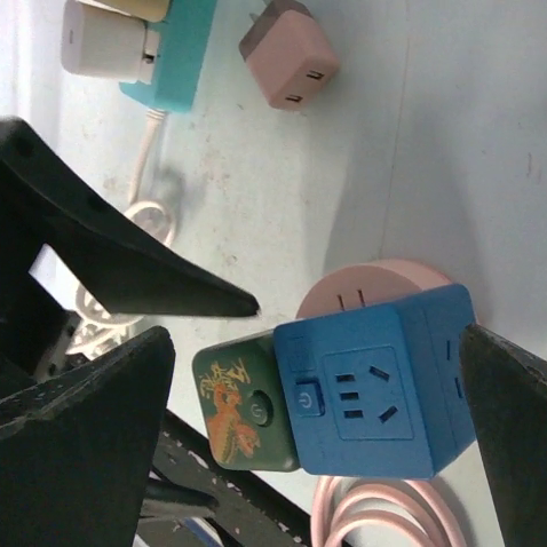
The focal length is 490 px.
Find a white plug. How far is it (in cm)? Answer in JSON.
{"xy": [108, 46], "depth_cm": 31.0}
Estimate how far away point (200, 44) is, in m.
0.33
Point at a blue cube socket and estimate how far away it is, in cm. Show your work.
Location: (367, 357)
Opposite edges: (368, 306), (407, 478)
Apparent size = √((407 - 368)² + (478 - 306)²) = 176 px
True size ≈ 5.8 cm
Depth = focal length × true size / apparent size = 490 × 5.8 / 176 = 16.1 cm
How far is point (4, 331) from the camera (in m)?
0.20
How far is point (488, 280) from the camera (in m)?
0.23
